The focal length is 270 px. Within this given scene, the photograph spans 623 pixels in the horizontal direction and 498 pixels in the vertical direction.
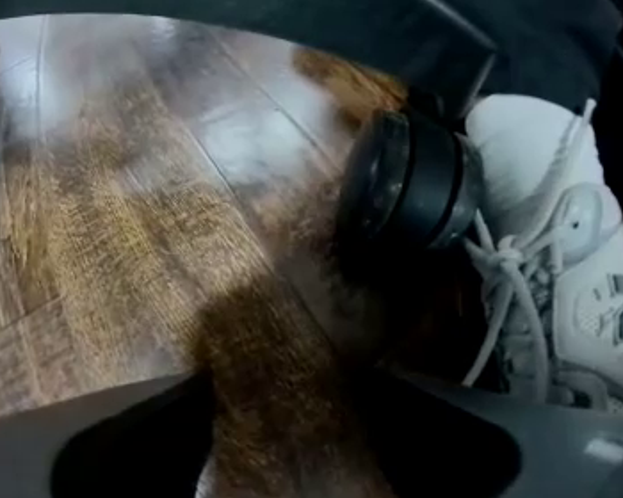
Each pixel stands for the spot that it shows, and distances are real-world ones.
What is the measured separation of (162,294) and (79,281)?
0.044 m

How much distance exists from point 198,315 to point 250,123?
0.124 meters

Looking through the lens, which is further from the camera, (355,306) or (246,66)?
(246,66)

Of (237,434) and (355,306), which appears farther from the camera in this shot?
(355,306)

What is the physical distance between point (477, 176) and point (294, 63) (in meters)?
0.186

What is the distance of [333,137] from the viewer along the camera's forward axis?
0.172 m

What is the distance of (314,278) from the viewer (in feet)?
0.420

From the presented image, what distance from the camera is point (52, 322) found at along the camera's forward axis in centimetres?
9.0

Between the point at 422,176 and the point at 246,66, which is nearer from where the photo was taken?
the point at 422,176

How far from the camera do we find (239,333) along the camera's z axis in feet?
0.358

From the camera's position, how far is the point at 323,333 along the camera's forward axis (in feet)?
0.384

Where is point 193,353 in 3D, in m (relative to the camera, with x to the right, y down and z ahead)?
(-0.049, 0.044, 0.102)

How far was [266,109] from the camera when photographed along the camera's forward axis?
0.559ft

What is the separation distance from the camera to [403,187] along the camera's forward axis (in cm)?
9.9

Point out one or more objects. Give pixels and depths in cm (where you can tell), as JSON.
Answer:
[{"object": "caster", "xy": [410, 189], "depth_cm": 10.2}, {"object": "white sneaker", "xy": [575, 262]}]

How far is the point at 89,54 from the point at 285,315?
0.919 ft

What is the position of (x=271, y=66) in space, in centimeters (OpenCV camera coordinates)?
(-3.1, -15.1, 19.4)

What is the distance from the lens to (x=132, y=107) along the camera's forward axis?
14.8 cm
